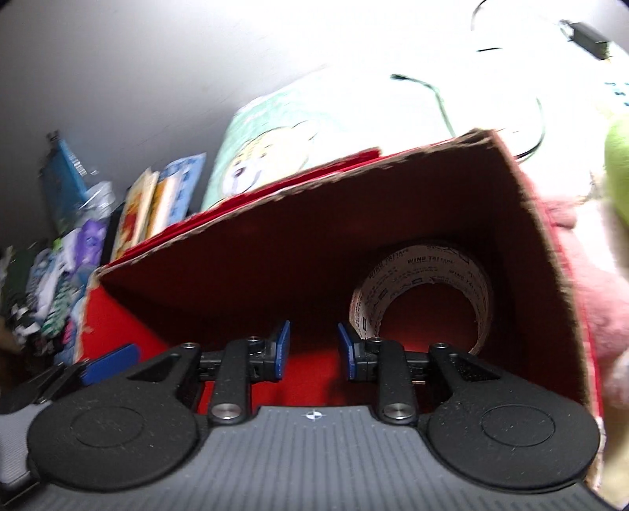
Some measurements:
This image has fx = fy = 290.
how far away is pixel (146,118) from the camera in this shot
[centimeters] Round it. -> 51 centimeters
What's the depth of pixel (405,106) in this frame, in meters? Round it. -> 0.32 meters
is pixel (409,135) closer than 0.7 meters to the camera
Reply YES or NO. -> YES
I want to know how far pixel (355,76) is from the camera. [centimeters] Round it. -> 40 centimeters
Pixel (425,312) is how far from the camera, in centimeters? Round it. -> 20 centimeters
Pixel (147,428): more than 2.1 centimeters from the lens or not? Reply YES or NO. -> YES
